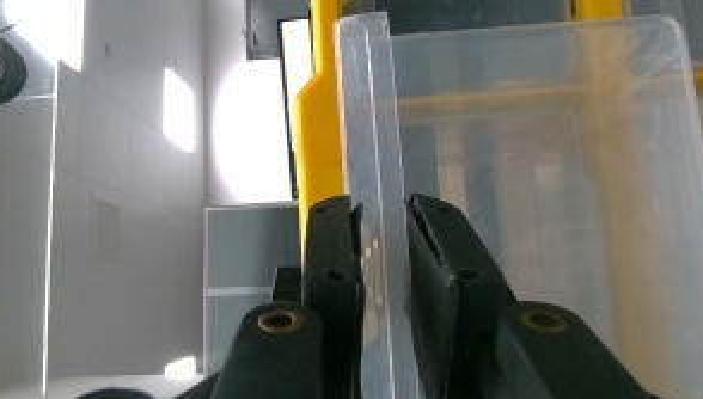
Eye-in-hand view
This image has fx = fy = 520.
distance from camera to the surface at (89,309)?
2.55 metres or so.
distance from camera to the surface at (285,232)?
2.06 metres or so.
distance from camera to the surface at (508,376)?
0.07 metres or so.
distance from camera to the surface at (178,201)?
3.52 metres or so.
